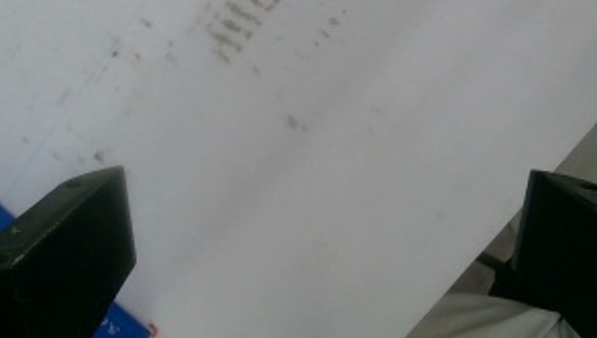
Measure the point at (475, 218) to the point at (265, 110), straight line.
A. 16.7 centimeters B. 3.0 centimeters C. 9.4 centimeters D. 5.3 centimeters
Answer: A
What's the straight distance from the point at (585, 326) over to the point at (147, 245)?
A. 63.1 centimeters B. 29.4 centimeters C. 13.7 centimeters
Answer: B
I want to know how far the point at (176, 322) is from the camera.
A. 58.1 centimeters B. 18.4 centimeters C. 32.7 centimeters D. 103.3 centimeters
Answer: C
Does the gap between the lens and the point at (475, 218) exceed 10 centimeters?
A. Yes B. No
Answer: A
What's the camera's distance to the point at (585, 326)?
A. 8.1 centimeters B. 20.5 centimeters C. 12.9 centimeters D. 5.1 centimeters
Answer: A
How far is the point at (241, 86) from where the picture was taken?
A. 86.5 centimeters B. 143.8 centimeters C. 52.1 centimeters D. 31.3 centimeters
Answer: D
